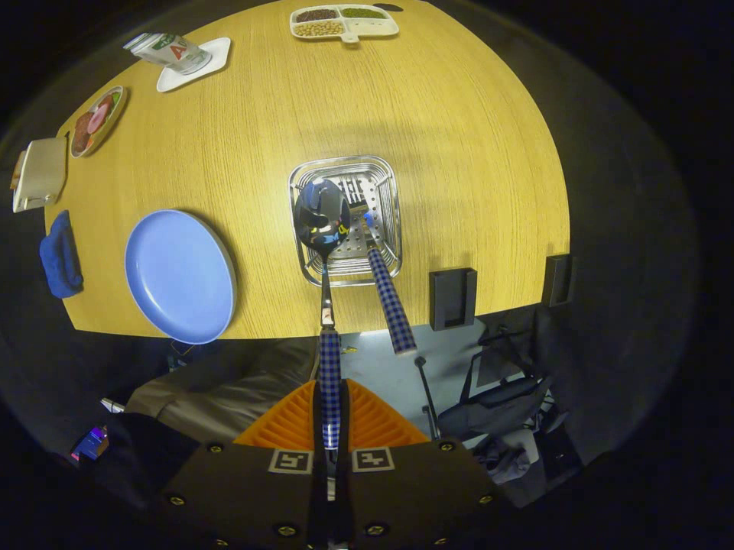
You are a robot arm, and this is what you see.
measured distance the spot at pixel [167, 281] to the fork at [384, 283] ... 33 centimeters
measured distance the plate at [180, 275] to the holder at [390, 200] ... 30 centimeters
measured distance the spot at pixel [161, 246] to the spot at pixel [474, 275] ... 42 centimeters
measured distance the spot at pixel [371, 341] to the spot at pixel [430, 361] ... 35 centimeters
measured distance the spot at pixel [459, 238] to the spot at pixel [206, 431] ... 47 centimeters
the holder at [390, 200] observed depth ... 24 centimeters
